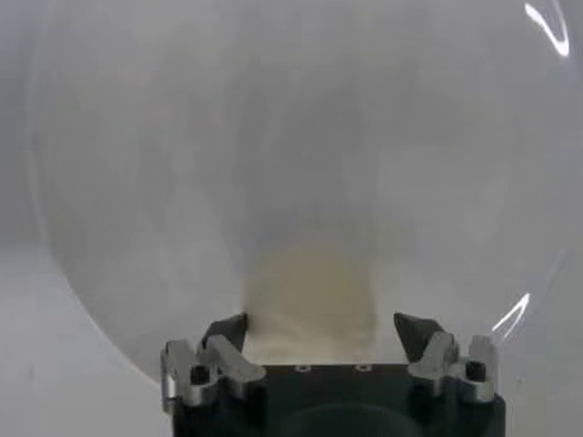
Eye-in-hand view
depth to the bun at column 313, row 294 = 24.1 centimeters
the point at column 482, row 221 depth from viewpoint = 25.8 centimeters
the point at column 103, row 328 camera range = 21.4 centimeters
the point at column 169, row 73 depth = 21.3 centimeters
